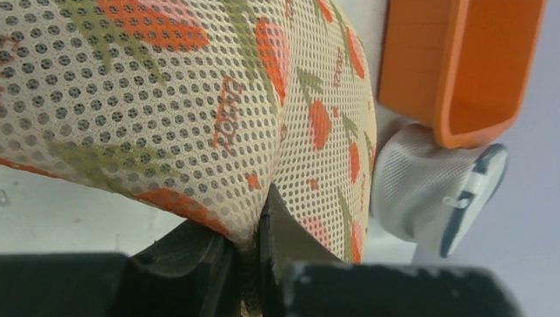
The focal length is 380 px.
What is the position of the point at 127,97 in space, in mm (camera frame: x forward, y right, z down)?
(82, -34, -14)

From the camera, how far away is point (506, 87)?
0.59 meters

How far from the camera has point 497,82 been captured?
0.59 m

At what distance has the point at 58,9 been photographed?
77 mm

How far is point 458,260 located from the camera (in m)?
0.73

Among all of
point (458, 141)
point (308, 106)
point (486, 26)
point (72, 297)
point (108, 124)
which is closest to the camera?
point (72, 297)

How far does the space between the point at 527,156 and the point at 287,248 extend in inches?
29.03

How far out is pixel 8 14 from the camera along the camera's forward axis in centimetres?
7.3

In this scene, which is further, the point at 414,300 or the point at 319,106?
the point at 319,106

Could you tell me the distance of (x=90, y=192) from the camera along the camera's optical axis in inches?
10.73

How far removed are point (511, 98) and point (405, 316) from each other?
2.173ft

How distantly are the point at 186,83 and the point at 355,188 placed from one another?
0.430ft

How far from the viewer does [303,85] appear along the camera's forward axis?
0.494ft

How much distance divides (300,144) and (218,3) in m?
0.07

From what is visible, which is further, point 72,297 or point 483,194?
point 483,194

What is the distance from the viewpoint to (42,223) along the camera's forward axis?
0.25m

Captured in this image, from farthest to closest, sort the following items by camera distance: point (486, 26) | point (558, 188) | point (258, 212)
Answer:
point (558, 188) > point (486, 26) > point (258, 212)

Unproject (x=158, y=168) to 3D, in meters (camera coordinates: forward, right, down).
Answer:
(0.084, -0.027, 0.002)

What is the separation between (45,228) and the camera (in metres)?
0.26

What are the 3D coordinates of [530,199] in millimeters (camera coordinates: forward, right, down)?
(667, 432, 71)

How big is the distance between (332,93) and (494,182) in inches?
14.89

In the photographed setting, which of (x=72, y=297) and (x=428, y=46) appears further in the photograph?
(x=428, y=46)

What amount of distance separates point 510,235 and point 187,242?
74.4 centimetres
